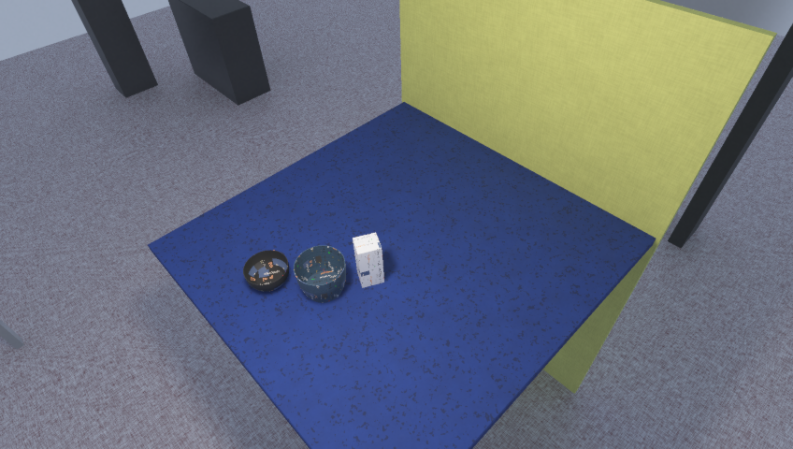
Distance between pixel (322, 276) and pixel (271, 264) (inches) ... 5.4
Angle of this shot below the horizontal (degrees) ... 46
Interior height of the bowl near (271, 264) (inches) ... 1.9
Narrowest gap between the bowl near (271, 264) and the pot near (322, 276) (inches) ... 1.1
